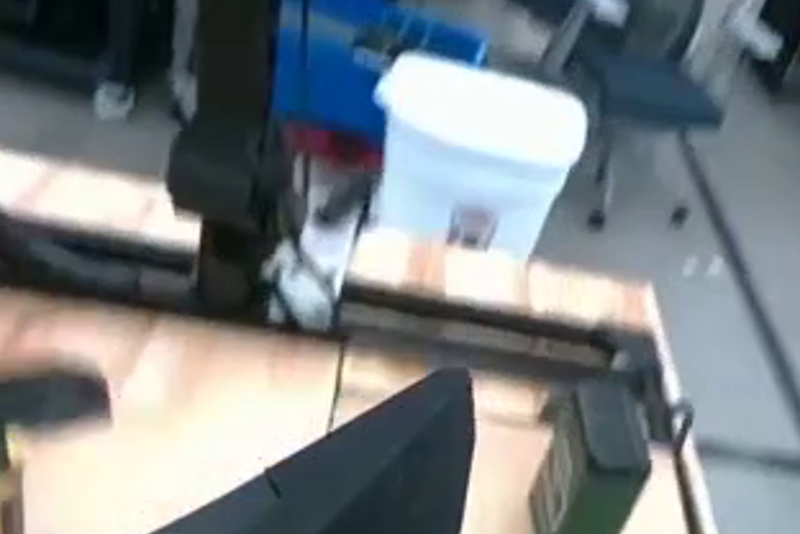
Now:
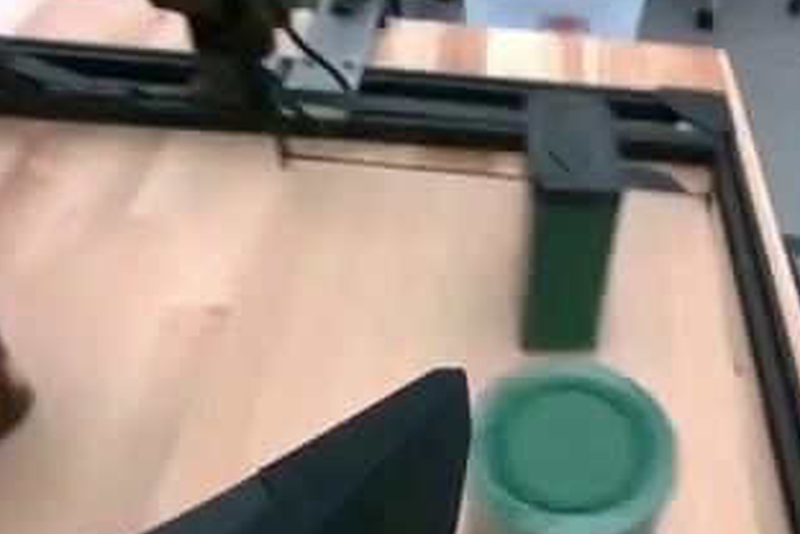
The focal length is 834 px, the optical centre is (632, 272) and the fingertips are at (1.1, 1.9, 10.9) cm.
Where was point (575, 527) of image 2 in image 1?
out of view
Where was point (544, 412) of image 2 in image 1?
out of view
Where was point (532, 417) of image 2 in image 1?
out of view
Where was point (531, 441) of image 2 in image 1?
out of view
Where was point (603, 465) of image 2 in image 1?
out of view
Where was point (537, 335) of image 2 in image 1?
out of view
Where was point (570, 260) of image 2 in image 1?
[599, 517]
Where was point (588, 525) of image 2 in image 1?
out of view
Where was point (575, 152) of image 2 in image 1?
[621, 437]
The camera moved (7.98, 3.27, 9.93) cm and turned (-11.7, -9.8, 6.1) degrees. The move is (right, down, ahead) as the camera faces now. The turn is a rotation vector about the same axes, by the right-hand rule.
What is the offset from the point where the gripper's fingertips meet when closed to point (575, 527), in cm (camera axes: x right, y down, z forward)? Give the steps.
In image 1: out of view, so can't triangulate
Depth ≈ 15.7 cm
Right of the camera = (x - centre x) × depth / focal length = (575 - 632) × 15.7 / 834 = -1.1 cm
Down from the camera = (y - centre y) × depth / focal length = (527 - 272) × 15.7 / 834 = 4.8 cm
Offset = (right, down, depth) - fingertips = (-1.1, 4.8, 15.7) - (1.1, 1.9, 10.9) = (-2.2, 2.9, 4.8) cm
If I closed now, would that point be between the fingertips? no
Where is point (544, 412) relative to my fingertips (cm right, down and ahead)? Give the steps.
In image 1: out of view, so can't triangulate
Depth ≈ 17.4 cm
Right of the camera = (x - centre x) × depth / focal length = (544 - 632) × 17.4 / 834 = -1.8 cm
Down from the camera = (y - centre y) × depth / focal length = (412 - 272) × 17.4 / 834 = 2.9 cm
Offset = (right, down, depth) - fingertips = (-1.8, 2.9, 17.4) - (1.1, 1.9, 10.9) = (-2.9, 1.0, 6.5) cm
If I closed now, would that point be between the fingertips? no
